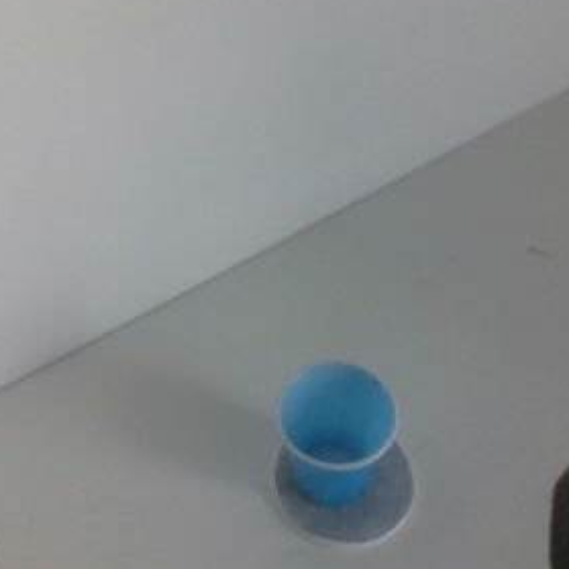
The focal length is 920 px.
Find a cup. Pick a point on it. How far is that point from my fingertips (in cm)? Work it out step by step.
Where the fingertips would meet: at (287, 534), depth ≈ 11.9 cm
Cup: at (337, 412), depth ≈ 56.7 cm
Forward = object depth − fingertip depth = 56.7 − 11.9 = 44.8 cm
Right of the fingertips ≈ 4.5 cm
Down from the fingertips ≈ 3.3 cm
Total distance = √(forward² + right² + down²) = √(44.8² + 4.5² + 3.3²) = 45.1 cm
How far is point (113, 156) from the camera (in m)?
0.549
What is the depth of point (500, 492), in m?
0.589
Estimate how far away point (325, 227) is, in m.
0.734
